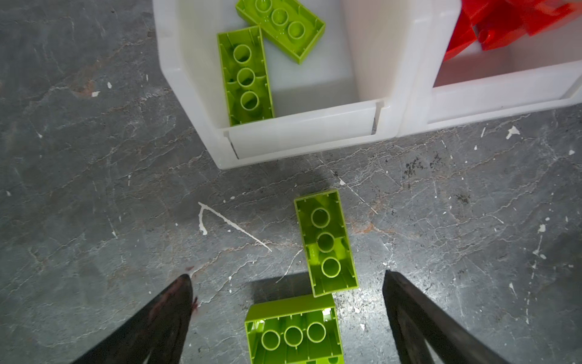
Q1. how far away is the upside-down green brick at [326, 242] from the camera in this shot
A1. 14.3 centimeters

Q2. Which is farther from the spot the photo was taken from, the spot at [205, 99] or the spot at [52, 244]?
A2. the spot at [52, 244]

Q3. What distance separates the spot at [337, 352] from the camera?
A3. 13.8 centimeters

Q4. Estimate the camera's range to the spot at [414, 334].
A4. 8.0 centimeters

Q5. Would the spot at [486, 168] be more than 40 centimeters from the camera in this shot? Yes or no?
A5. no

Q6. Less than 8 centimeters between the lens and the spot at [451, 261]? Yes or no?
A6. no

